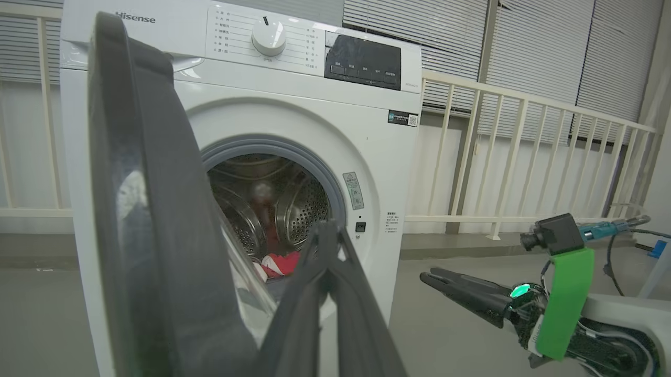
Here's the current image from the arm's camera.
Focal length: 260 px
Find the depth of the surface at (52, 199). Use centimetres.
Its depth is about 87.1cm.
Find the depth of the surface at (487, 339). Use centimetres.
Its depth is about 84.6cm.
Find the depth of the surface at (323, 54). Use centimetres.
Its depth is about 43.8cm.
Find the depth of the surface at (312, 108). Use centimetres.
Its depth is about 44.0cm.
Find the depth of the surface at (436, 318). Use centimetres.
Its depth is about 94.3cm.
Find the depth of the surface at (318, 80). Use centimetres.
Its depth is about 43.9cm.
